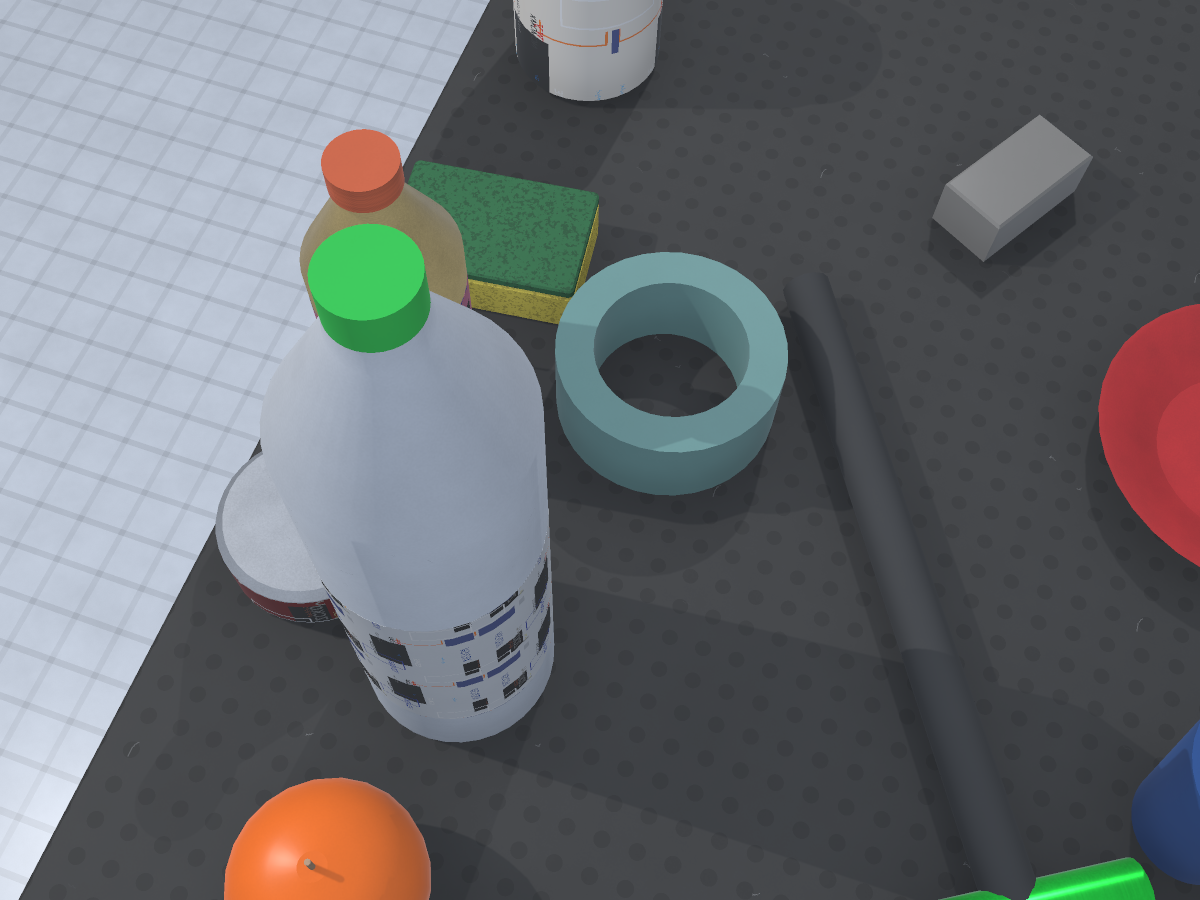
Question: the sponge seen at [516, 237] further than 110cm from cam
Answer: Nope

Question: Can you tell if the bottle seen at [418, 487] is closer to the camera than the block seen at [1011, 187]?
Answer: Yep

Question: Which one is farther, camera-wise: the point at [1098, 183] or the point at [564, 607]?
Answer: The point at [1098, 183]

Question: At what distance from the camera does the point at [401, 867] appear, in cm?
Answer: 50.8cm

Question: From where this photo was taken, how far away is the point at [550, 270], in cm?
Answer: 67.0cm

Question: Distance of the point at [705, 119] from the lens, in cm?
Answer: 76.0cm

